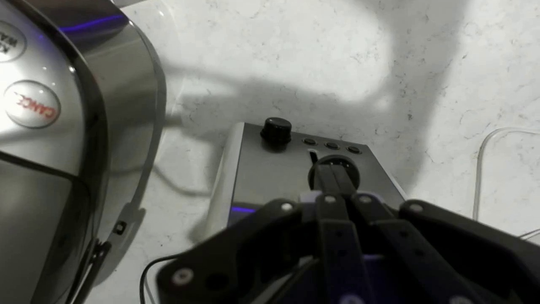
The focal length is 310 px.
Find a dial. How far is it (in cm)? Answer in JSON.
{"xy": [276, 131], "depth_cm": 27.9}
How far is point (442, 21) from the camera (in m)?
0.297
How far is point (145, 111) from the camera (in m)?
0.252
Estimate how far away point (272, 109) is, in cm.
33.0
